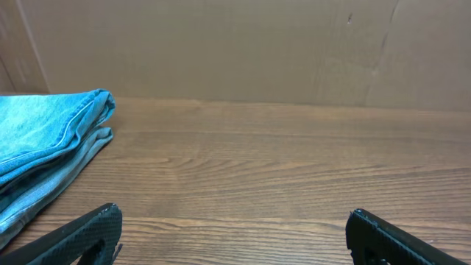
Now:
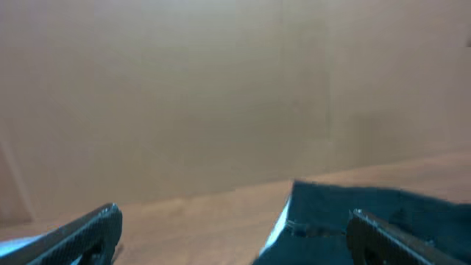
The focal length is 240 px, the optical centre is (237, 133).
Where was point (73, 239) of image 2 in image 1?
on the gripper
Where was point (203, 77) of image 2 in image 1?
out of view
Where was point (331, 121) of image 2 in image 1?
[384, 46]
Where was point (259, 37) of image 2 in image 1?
out of view
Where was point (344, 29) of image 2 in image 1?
out of view
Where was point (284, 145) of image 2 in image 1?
[322, 63]
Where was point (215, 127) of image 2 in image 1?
[250, 24]
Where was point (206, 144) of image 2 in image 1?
[236, 43]
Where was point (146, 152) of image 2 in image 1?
[168, 39]
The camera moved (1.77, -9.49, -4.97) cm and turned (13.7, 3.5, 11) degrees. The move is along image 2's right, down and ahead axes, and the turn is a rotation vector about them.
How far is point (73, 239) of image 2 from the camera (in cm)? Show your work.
Same point in image 1: it moves with the camera, so can't triangulate
Depth by eye: about 6.8 cm
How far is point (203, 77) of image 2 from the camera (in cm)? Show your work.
Same point in image 1: out of view, so can't triangulate
Depth by eye: about 59.2 cm
